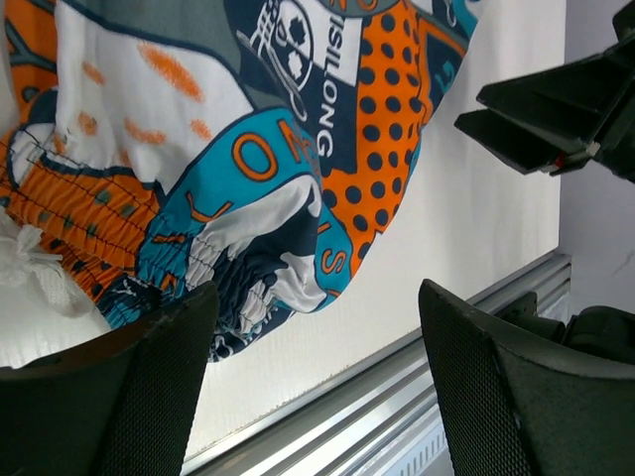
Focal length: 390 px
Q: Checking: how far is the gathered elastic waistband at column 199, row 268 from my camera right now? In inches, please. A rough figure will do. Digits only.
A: 6
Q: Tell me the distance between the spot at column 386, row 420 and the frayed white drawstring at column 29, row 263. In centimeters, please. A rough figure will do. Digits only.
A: 31
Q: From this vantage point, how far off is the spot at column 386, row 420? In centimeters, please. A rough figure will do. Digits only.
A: 35
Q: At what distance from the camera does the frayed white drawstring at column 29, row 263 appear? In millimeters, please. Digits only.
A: 155
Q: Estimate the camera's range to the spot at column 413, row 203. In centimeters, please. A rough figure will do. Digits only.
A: 35
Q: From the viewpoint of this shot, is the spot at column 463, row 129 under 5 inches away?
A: no
